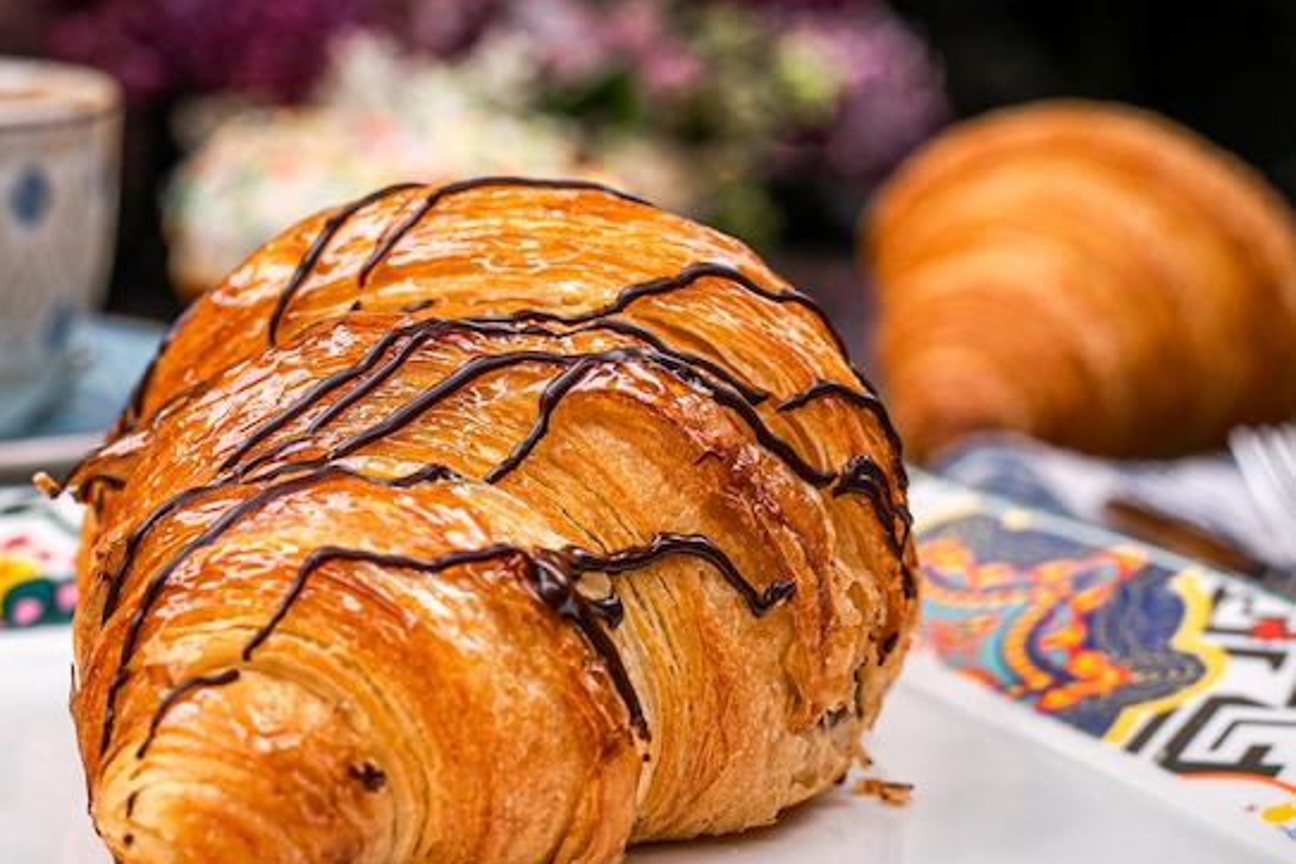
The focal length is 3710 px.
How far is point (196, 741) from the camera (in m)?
0.443
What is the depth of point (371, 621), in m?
0.452
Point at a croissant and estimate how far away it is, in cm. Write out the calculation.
Location: (480, 552)
Edges: (72, 695), (889, 423)
Apparent span = sqrt((889 - 72)**2 + (695 - 423)**2) = 861 px
Actual span ~ 11.0 cm
Depth = focal length * actual span / apparent span = 3710 * 11.0 / 861 = 47.4 cm
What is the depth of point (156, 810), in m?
0.442
